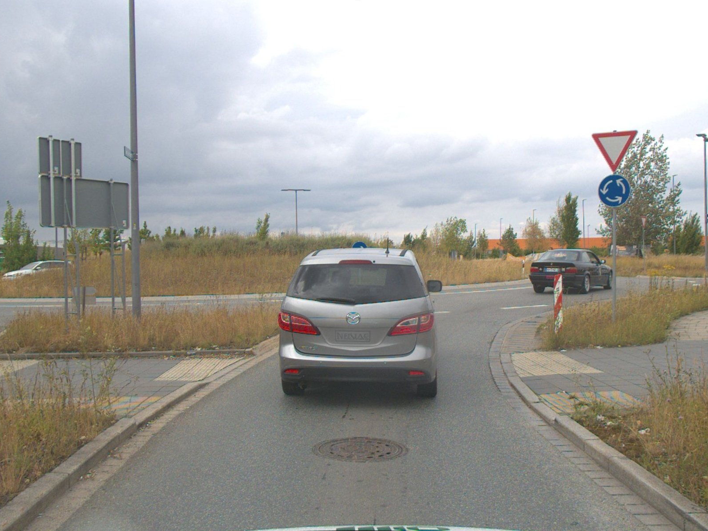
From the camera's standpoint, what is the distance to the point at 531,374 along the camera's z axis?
911 cm

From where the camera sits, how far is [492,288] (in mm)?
25046

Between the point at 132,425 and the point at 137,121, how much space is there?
756 centimetres

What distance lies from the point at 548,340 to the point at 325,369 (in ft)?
18.3

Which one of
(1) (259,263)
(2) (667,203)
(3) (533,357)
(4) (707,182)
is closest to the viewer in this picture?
(3) (533,357)

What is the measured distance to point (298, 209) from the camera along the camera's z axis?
203ft

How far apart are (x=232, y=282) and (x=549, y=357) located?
54.6ft

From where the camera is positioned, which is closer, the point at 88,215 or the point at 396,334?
the point at 396,334

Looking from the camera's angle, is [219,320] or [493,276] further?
[493,276]

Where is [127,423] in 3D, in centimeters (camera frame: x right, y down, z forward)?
(-198, 132, 627)

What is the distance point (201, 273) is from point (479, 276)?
11.0 meters

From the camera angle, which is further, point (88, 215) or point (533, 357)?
point (88, 215)

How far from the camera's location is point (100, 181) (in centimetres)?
1374

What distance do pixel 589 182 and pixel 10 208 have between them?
2385 inches

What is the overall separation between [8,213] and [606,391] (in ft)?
210

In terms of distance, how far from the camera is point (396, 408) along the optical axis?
7.16 meters

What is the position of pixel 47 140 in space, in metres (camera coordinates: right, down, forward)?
(-5.53, -2.14, 12.86)

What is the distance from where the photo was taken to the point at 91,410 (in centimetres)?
599

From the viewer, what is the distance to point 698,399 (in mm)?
5886

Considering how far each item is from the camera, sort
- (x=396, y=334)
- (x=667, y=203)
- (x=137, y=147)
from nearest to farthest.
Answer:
(x=396, y=334)
(x=137, y=147)
(x=667, y=203)

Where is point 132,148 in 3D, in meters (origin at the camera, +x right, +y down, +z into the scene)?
(-3.84, -1.92, 12.38)

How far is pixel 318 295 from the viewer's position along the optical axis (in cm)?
722

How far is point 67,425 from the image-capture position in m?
5.33
